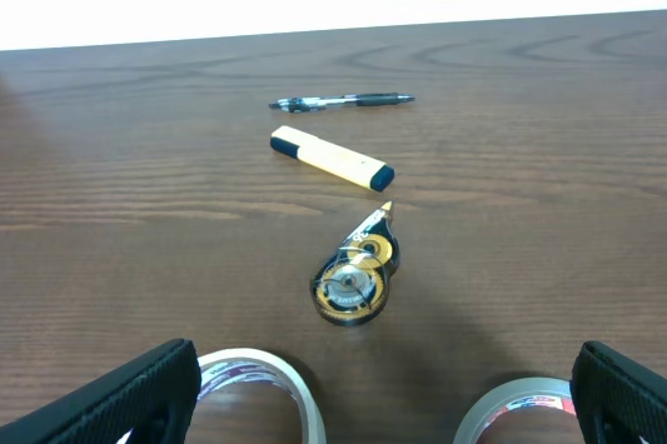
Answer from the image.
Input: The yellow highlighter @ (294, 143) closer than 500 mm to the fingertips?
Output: yes
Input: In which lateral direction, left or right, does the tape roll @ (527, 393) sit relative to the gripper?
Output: right
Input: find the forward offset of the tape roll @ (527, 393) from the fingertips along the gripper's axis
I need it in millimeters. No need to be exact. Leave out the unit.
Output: 72
